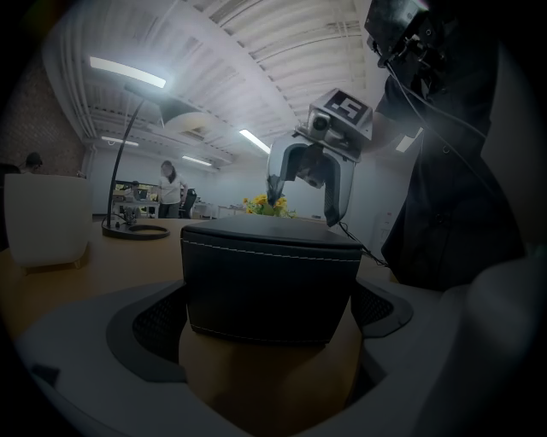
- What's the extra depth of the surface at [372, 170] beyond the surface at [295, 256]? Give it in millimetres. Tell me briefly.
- by 2493mm
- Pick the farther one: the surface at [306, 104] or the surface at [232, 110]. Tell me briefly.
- Looks like the surface at [232, 110].
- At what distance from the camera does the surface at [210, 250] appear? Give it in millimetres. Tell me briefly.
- Estimated at 78mm.
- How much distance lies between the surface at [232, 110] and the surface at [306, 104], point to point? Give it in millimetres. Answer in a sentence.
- That's roughly 1597mm.
